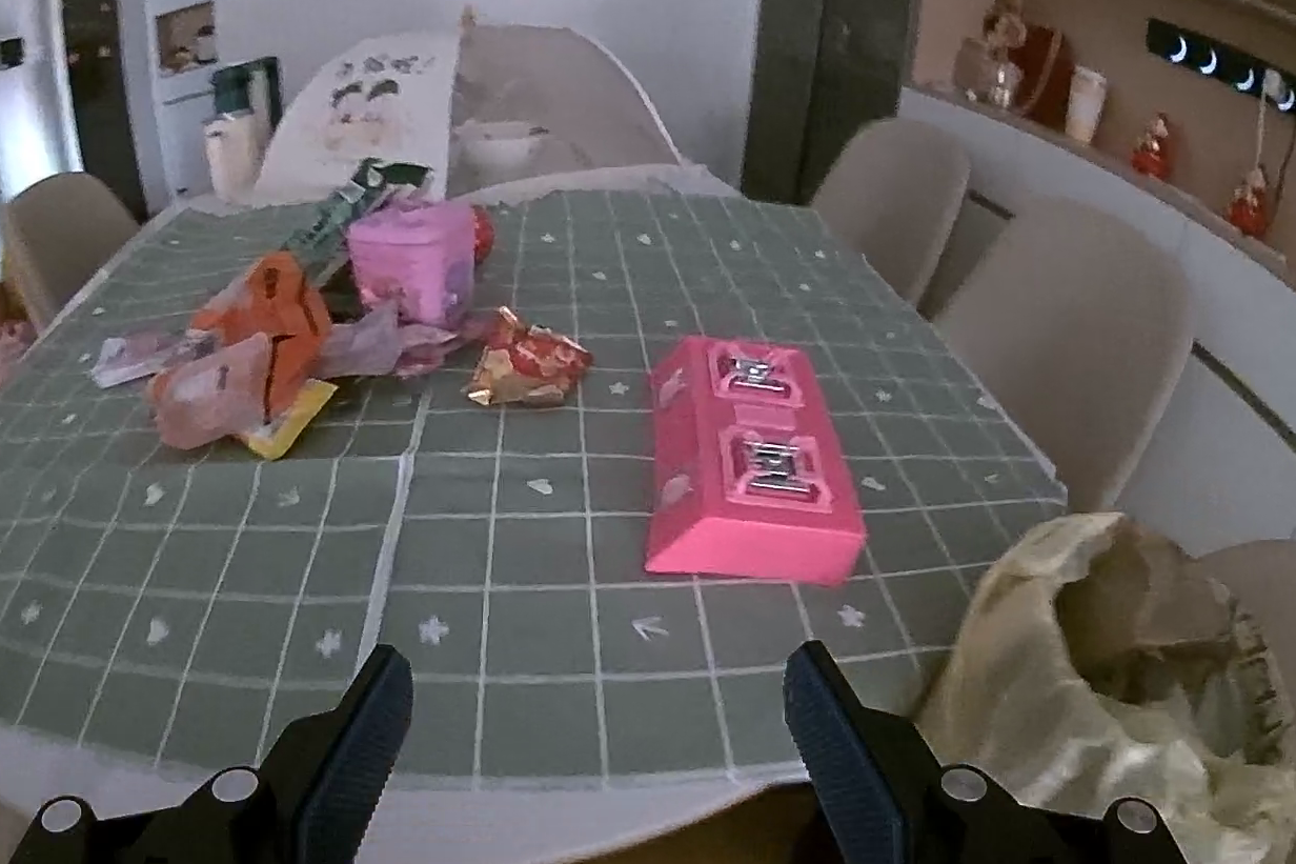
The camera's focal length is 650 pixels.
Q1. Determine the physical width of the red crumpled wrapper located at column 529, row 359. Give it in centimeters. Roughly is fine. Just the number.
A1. 6

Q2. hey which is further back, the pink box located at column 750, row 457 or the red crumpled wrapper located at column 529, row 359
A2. red crumpled wrapper

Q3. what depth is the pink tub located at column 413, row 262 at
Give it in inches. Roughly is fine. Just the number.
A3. 16

